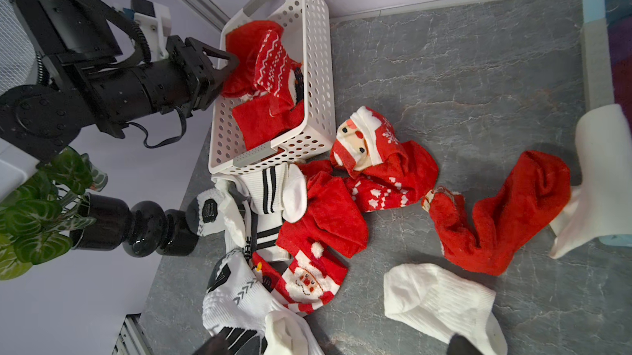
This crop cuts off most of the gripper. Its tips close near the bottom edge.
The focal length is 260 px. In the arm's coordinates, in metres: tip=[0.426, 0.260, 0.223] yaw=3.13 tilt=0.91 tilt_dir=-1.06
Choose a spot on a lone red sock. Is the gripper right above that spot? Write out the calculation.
Lone red sock: at (514, 213)
Where the gripper would land: (442, 314)
Offset right in the image ≈ 0.070 m
Offset up in the image ≈ 0.078 m
Image right, in the arm's axes = (cos(yaw), sin(yaw)) = (cos(3.13), sin(3.13)) = (-1.000, 0.012)
Image up, in the arm's axes = (-sin(yaw), cos(yaw)) = (-0.012, -1.000)
Move = offset right * image right + offset up * image up = 0.070 * (-1.000, 0.012) + 0.078 * (-0.012, -1.000) = (-0.071, -0.077) m
Target = tip + move = (0.426, 0.260) + (-0.071, -0.077) = (0.355, 0.183) m
Length of the move = sqrt((-0.071)^2 + (-0.077)^2) = 0.105 m
Lined up (within 0.02 m)? 0.105 >= 0.02, so no
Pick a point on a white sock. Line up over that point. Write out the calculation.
White sock: at (439, 301)
Where the gripper would land: (442, 314)
Offset right in the image ≈ -0.001 m
Offset up in the image ≈ 0.011 m
Image right, in the arm's axes = (cos(yaw), sin(yaw)) = (cos(3.13), sin(3.13)) = (-1.000, 0.012)
Image up, in the arm's axes = (-sin(yaw), cos(yaw)) = (-0.012, -1.000)
Move = offset right * image right + offset up * image up = -0.001 * (-1.000, 0.012) + 0.011 * (-0.012, -1.000) = (0.001, -0.011) m
Target = tip + move = (0.426, 0.260) + (0.001, -0.011) = (0.427, 0.249) m
Length of the move = sqrt(0.001^2 + (-0.011)^2) = 0.011 m
Lined up already (within 0.02 m)? 0.011 < 0.02, so yes
